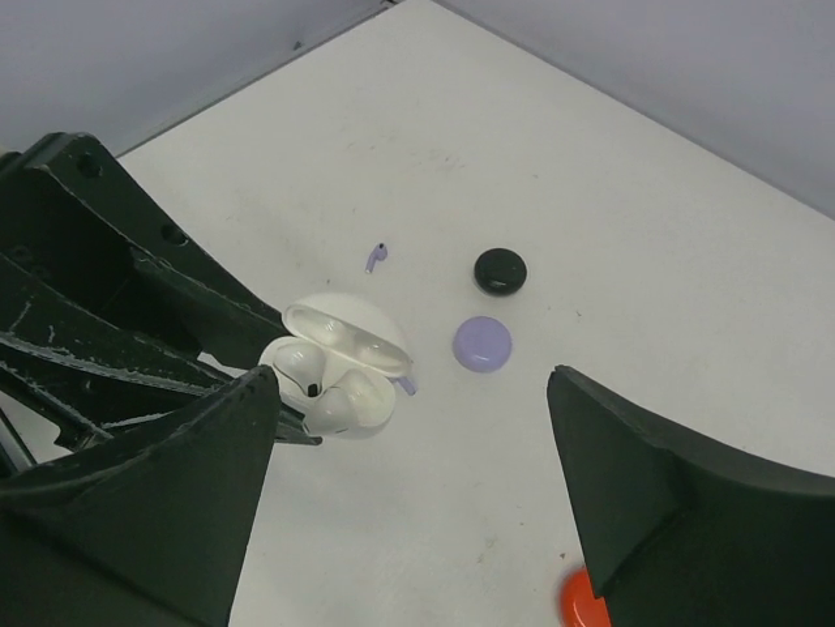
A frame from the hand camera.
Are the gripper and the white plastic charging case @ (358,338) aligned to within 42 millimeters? Yep
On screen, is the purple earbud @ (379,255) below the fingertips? Nope.
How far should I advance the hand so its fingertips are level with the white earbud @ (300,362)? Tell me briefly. 11 millimeters forward.
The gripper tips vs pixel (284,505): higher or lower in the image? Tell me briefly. In the image, the gripper tips appear higher than pixel (284,505).
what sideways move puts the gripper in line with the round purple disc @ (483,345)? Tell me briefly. Maybe 55 millimeters to the right.
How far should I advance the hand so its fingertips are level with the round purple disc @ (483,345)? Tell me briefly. 174 millimeters in the pointing direction.
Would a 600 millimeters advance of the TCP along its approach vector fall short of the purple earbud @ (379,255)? Nope
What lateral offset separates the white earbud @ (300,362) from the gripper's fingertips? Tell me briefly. Best guess: 37 millimeters to the left.
